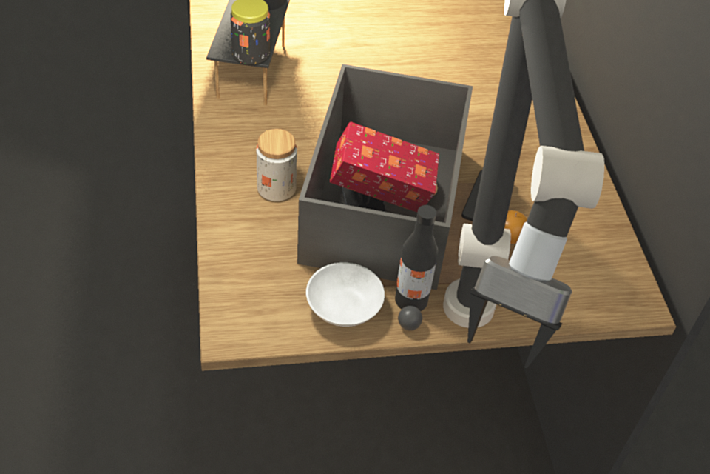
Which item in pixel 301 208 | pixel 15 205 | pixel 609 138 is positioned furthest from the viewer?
pixel 15 205

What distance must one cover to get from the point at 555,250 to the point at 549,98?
7.71 inches

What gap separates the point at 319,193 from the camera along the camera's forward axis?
1.777 m

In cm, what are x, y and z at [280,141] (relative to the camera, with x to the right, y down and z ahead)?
(-13.8, -17.8, 173.2)

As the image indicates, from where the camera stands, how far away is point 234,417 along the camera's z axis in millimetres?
2477

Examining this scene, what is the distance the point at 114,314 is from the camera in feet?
8.768

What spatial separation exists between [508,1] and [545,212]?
1.063ft

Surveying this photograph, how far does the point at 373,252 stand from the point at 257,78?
60.4 centimetres

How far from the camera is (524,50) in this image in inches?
51.77

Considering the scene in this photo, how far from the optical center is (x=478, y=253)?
1.504m

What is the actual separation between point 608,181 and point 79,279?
1.596 metres

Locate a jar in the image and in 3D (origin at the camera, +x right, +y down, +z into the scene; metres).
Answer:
(276, 164), at (-0.145, -0.134, 1.725)

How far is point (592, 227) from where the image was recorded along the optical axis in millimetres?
1813

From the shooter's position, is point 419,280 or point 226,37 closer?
point 419,280

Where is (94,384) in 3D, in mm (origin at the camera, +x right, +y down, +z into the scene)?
(-706, 399, 2515)

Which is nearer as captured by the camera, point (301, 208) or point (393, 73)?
point (301, 208)

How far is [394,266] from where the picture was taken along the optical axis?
166.0 centimetres

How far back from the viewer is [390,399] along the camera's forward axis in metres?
2.544

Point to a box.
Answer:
(384, 167)
